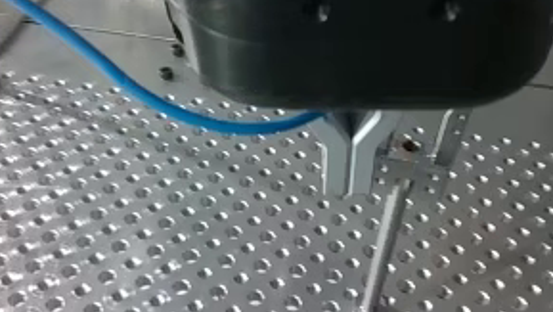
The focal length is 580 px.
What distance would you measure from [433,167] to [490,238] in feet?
0.505

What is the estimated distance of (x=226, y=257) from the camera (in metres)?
0.329

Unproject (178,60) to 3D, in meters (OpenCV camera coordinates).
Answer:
(-0.076, -0.074, 0.454)

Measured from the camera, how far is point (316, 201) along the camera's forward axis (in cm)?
35.7

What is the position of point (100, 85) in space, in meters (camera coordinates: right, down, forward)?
(-0.128, -0.052, 0.430)

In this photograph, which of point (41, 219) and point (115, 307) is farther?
point (41, 219)

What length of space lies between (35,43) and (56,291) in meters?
0.233

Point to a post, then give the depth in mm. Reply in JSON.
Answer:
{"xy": [381, 255], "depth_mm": 262}

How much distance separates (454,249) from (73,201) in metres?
0.226

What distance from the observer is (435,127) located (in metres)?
0.409

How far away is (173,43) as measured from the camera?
1.543 feet

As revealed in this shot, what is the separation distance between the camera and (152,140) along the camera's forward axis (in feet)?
1.282

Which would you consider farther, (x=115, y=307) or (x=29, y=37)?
(x=29, y=37)

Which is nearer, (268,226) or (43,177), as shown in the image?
(268,226)

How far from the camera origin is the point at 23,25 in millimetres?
479

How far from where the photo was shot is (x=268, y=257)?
327 millimetres

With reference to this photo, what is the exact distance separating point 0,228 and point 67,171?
0.054 meters

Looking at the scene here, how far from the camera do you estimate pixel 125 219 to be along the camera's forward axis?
0.346 meters
